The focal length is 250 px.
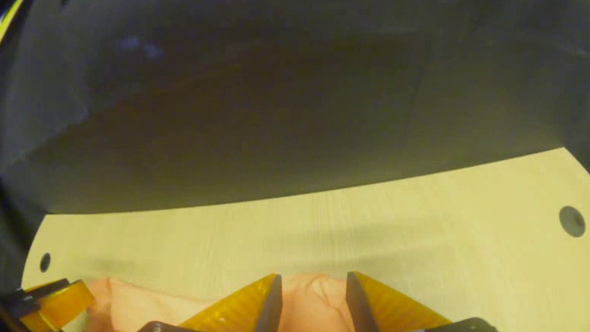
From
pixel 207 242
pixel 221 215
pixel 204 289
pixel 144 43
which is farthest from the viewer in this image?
pixel 221 215

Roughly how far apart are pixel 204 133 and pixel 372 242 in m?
0.208

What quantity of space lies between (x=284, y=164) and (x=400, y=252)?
159mm

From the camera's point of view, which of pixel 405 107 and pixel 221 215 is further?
pixel 221 215

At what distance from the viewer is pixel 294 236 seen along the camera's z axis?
250 mm

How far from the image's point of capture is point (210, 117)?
0.211 m

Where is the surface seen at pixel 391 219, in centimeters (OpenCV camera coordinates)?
(10.4, 6.6, 24.2)

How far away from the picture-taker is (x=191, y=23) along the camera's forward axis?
13.9cm

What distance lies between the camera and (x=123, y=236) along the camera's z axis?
0.941 ft

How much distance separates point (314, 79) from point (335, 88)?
0.065ft

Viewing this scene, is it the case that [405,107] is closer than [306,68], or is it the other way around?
[306,68]

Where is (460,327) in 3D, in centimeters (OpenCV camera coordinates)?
(6.2, 7.0, 5.6)

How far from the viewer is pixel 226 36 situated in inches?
5.98

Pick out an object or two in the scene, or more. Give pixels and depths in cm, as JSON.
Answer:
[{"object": "table", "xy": [468, 235], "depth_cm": 19.8}]

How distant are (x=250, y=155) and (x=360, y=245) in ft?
0.507

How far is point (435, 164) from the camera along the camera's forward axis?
265mm

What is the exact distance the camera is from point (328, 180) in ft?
0.943

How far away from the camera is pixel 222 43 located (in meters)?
0.156
